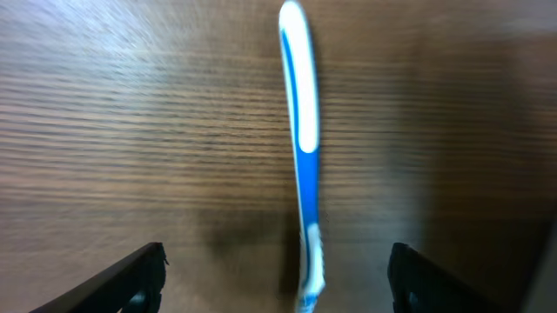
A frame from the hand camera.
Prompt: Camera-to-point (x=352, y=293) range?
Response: It's about 142mm away.

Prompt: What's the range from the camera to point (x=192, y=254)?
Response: About 127mm.

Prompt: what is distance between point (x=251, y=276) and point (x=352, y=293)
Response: Somewhere around 53mm.

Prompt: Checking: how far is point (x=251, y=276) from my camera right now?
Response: Maybe 134mm.

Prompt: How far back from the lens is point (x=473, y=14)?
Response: Roughly 103mm from the viewpoint.

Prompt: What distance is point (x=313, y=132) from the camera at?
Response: Close to 107mm.

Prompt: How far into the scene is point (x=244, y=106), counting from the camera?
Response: 108mm, roughly.

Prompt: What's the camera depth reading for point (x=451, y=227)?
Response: Point (x=451, y=227) sits about 132mm away.

